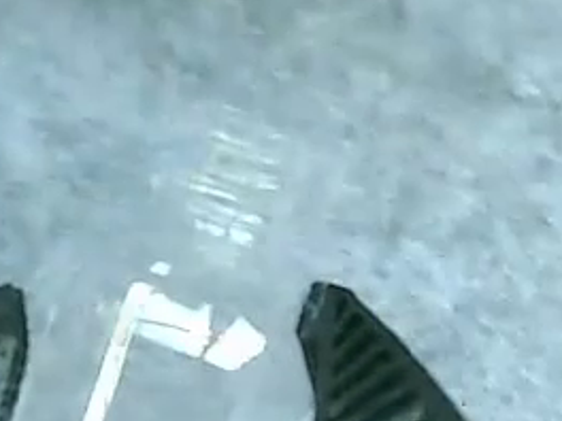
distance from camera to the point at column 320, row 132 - 0.180 metres
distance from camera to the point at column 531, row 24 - 0.182 metres
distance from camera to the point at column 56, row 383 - 0.182 metres
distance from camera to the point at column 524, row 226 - 0.192 metres
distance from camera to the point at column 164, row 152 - 0.175 metres
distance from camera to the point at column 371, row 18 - 0.176 metres
